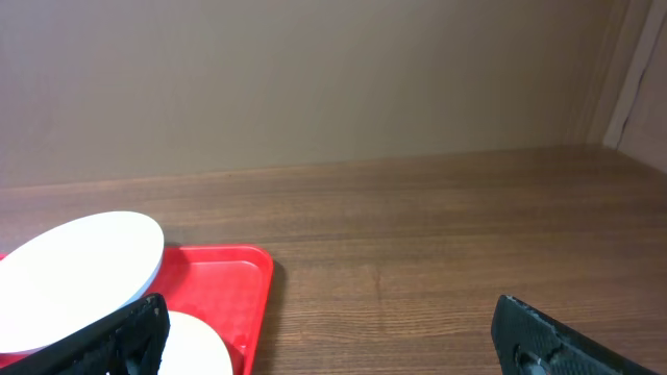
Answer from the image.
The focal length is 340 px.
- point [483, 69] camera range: 0.552 m.
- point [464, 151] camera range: 0.624 m.
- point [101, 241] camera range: 0.412 m.
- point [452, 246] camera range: 0.396 m.
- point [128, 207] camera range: 0.529 m.
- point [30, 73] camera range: 0.532 m.
